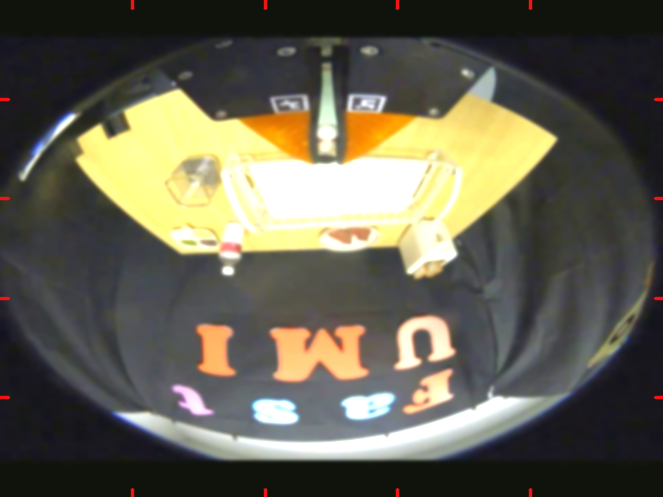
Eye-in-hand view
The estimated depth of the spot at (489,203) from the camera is 60.6 centimeters.
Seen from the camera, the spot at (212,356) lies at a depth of 67.2 centimeters.
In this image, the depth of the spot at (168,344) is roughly 65.3 centimeters.
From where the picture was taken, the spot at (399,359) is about 74.3 centimeters away.
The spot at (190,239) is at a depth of 68.6 centimeters.
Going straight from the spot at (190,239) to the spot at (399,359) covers 91.8 centimeters.
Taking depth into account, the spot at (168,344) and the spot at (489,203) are 133.1 centimeters apart.
